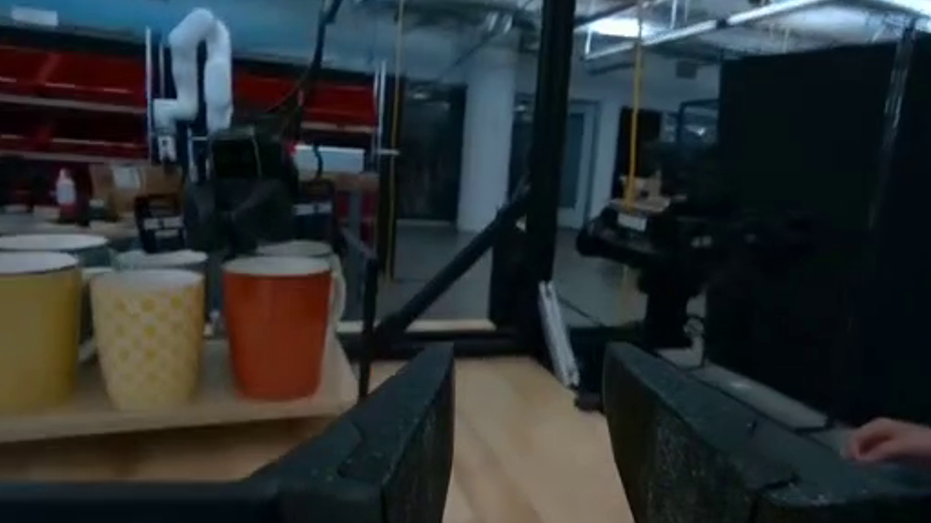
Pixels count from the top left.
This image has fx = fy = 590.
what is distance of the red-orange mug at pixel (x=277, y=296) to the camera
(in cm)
about 49.7 centimetres

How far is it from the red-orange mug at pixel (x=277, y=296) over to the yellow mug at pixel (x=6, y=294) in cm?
about 19.6 centimetres

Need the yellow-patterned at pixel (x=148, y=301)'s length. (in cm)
about 12.4 centimetres

